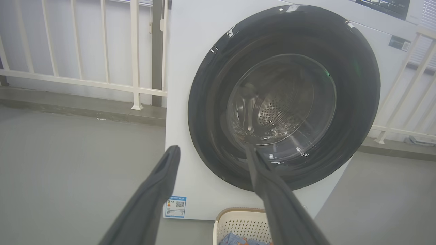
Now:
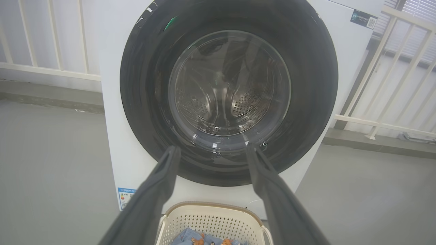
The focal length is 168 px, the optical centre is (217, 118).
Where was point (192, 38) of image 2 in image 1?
[257, 60]
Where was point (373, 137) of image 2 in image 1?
[382, 141]
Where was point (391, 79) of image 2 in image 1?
[399, 86]
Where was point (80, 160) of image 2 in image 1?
[112, 169]
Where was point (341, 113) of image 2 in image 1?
hidden
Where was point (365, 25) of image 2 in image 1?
[400, 48]
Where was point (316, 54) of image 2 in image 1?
[364, 75]
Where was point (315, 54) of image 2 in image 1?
[363, 75]
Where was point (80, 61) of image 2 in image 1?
[103, 70]
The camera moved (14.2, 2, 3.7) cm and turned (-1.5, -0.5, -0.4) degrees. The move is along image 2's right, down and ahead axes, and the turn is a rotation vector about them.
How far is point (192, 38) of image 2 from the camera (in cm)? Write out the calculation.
Match in image 1: (257, 60)
Lens distortion: small
Without the rotation = (257, 60) rotated by (1.5, 0.5, 0.4) degrees = (259, 55)
Disparity in x = 259 − 192 = 67 px
Pixels from centre = 259 − 217 = 42 px
Depth = (focal length × move right − pixels from centre × move ahead) ÷ disparity = (168 × 14.2 − 42 × 3.7) ÷ 67 = (2385.6 − 155.4) ÷ 67 = 2230.2 ÷ 67 = 33.3 cm
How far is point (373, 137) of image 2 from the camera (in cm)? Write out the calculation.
Match in image 1: (382, 141)
Lens distortion: too large to triangulate
Depth ≈ 137.9 cm
